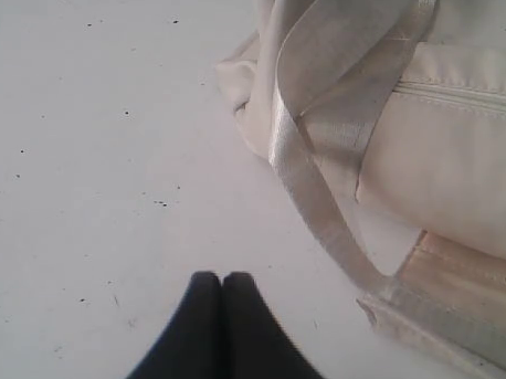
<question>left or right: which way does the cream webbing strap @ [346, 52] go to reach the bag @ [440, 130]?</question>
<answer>right</answer>
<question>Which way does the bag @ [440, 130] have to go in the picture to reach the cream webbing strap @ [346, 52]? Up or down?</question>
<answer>up</answer>
